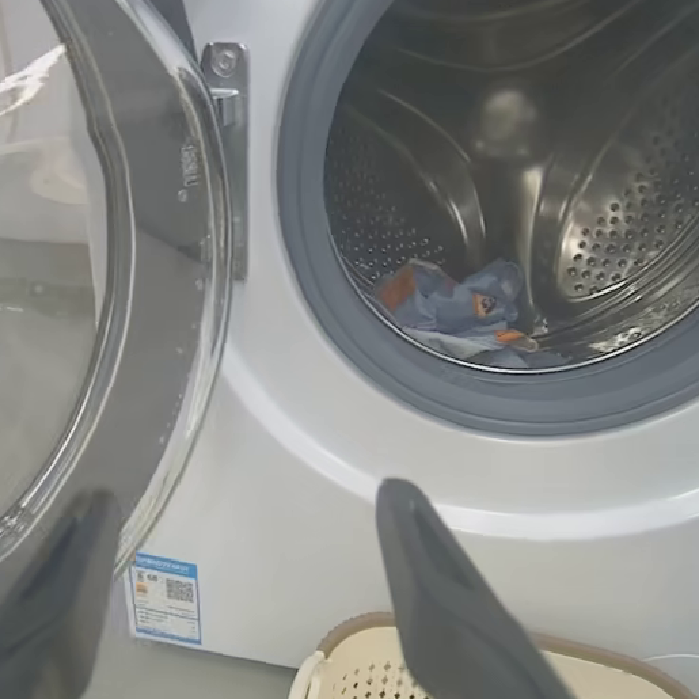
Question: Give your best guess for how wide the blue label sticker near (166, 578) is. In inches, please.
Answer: Approx. 2.6 inches

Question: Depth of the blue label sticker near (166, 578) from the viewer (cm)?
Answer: Approx. 61.2 centimetres

